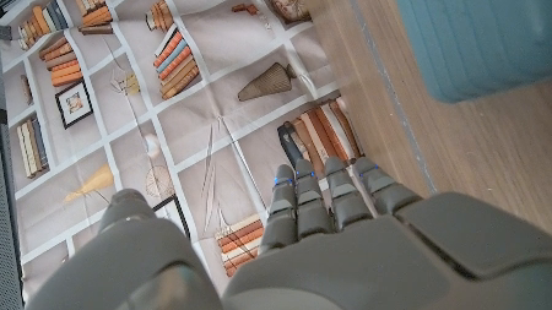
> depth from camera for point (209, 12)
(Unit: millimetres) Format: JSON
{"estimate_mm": 693}
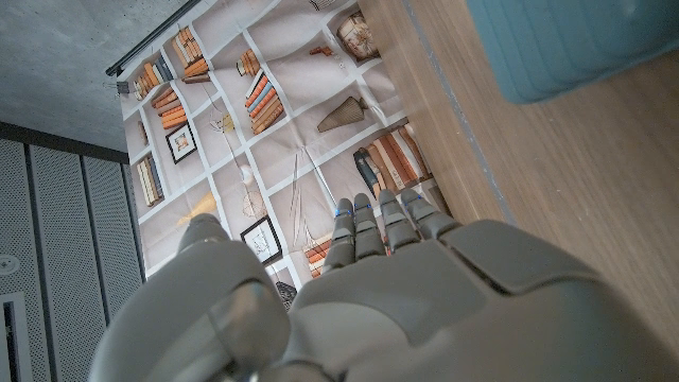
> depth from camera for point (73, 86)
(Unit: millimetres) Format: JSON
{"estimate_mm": 1053}
